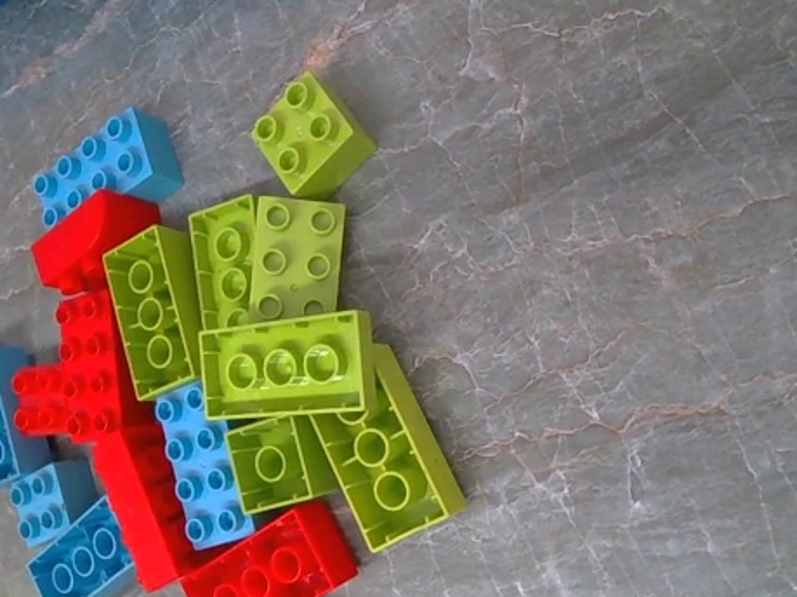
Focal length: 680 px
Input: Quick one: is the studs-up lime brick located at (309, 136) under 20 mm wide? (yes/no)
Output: no
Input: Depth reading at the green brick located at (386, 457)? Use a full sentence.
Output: The camera is separated from the green brick located at (386, 457) by 228 mm.
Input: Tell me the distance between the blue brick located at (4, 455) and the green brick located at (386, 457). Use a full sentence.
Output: The real-world distance between the blue brick located at (4, 455) and the green brick located at (386, 457) is approximately 198 mm.
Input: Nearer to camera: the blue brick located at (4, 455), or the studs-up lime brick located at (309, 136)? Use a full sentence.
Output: Between the blue brick located at (4, 455) and the studs-up lime brick located at (309, 136), the one closer to the camera is the studs-up lime brick.
